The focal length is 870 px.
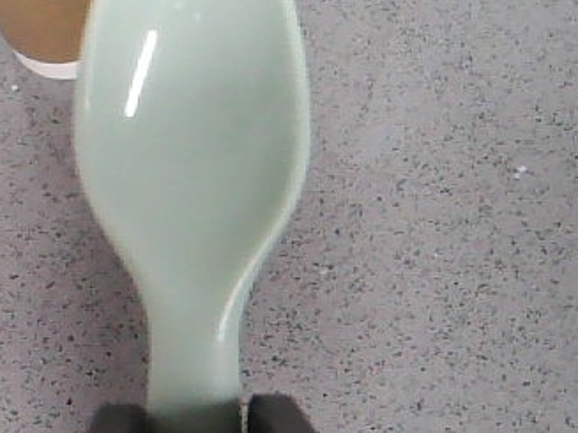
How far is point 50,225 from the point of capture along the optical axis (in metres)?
0.38

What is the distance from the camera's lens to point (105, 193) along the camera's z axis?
147mm

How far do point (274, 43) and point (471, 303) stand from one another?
248mm

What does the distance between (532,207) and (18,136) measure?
0.24 m

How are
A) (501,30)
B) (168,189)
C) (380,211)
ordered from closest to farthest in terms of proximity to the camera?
1. (168,189)
2. (380,211)
3. (501,30)

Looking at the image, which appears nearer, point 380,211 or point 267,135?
point 267,135

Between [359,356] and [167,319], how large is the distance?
0.796 feet

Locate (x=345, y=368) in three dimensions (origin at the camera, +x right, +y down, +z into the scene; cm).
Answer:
(2.3, 6.3, 36.3)

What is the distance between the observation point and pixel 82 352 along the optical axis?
0.36 metres

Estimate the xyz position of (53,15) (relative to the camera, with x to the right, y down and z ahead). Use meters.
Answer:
(-0.098, -0.084, 0.358)

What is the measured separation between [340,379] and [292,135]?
0.749 ft

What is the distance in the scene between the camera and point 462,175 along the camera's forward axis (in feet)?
1.33

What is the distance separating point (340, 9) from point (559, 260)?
0.520 ft

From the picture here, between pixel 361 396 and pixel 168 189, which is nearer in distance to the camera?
pixel 168 189

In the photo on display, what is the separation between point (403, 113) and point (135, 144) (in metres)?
0.28

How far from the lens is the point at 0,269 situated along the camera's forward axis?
0.37 metres

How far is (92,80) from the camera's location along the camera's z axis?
0.15 m

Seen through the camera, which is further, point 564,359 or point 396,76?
point 396,76

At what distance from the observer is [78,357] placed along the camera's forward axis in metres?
0.36

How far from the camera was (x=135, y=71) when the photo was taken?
0.500 feet

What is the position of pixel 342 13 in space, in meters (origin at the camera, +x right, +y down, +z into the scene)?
(0.025, -0.100, 0.439)

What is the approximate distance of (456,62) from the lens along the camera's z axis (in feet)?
1.41

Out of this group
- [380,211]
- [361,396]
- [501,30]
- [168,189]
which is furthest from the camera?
[501,30]
